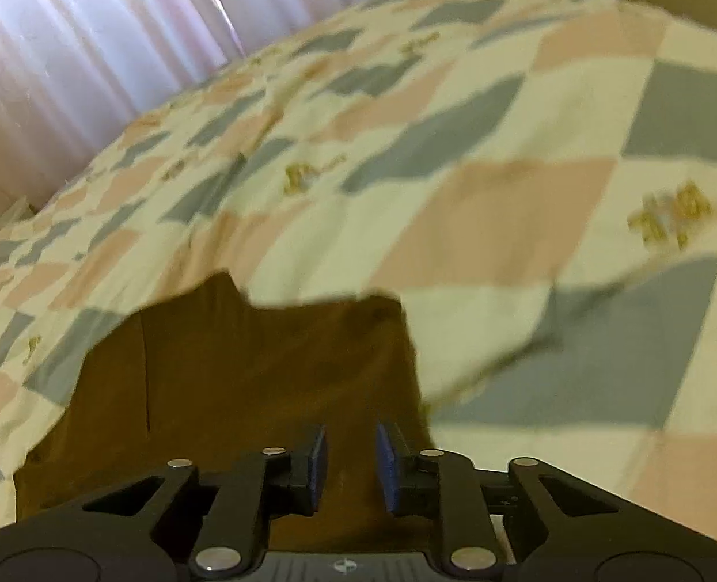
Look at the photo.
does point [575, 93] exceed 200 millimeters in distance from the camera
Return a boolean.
true

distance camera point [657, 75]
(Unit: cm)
About 28.6 centimeters from the camera.

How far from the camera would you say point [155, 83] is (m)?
It's roughly 1.338 meters from the lens.

